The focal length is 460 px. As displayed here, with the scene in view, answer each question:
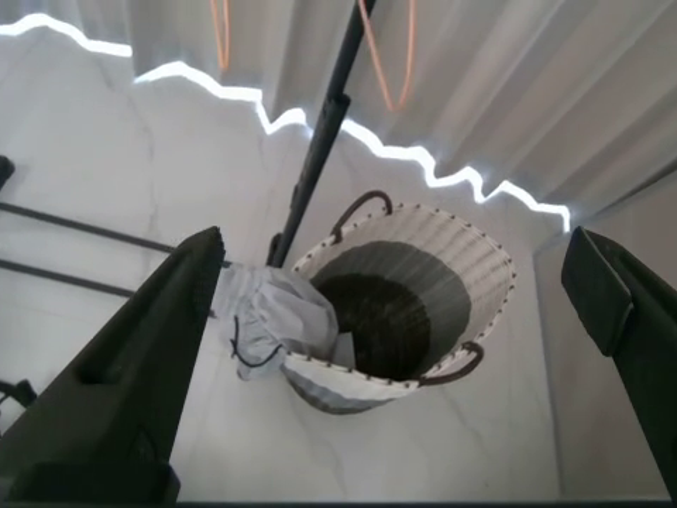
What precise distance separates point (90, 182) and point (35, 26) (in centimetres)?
57.5

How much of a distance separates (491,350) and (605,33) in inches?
34.81

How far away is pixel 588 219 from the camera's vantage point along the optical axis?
4.718 feet

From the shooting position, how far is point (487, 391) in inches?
50.43

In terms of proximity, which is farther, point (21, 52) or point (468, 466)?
point (21, 52)

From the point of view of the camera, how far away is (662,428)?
143 mm

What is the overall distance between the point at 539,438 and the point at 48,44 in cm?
184.0

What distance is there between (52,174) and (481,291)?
1.129 meters

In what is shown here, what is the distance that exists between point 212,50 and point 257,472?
46.04 inches

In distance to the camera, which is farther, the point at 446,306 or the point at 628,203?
the point at 628,203

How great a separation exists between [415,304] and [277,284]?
55.5 centimetres

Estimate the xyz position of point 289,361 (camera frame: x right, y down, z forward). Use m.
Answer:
(-0.080, 0.178, 0.758)

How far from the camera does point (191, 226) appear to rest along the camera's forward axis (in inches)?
49.86

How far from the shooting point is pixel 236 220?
131.6 centimetres

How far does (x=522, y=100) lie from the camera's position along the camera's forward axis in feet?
4.155

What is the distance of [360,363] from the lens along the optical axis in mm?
1198

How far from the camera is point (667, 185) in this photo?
1.186m

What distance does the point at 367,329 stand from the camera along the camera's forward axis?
4.095 feet

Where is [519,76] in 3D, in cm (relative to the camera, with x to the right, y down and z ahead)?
(48.2, -47.2, 119.6)

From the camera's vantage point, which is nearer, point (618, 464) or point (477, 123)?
point (618, 464)

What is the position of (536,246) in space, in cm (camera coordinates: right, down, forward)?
(69.9, -2.7, 158.5)
